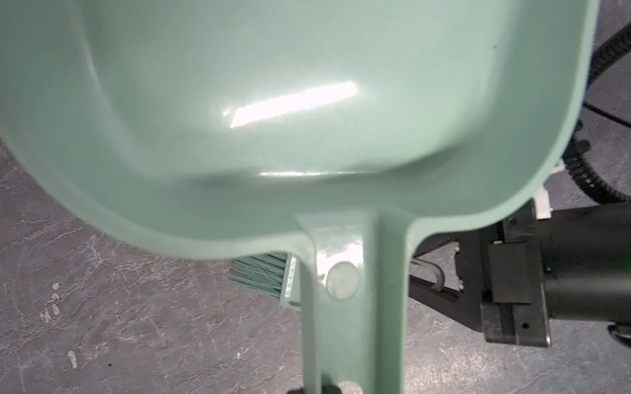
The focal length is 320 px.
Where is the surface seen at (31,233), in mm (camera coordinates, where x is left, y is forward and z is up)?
(285, 312, -35)

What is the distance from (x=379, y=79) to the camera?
101 millimetres

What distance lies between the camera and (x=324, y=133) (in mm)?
100

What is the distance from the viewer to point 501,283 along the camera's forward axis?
0.516ft

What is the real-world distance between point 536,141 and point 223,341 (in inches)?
11.91

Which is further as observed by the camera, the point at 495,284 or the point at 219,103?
the point at 495,284

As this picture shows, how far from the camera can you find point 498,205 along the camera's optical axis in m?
0.09

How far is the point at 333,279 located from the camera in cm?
8.6

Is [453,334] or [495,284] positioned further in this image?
[453,334]

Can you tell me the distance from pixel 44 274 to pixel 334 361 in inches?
13.89

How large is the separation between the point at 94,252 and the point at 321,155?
315 millimetres

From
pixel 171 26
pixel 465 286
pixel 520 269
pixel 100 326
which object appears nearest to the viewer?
pixel 171 26

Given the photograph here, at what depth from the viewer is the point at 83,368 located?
0.30m

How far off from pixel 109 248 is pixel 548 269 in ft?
1.17

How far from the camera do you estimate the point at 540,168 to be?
94 millimetres

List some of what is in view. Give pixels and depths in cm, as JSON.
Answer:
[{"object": "mint-green dustpan", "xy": [263, 92], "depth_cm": 9.2}]

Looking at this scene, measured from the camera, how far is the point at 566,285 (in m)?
0.16

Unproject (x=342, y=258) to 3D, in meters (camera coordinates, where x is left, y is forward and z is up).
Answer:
(-0.007, 0.087, -0.016)
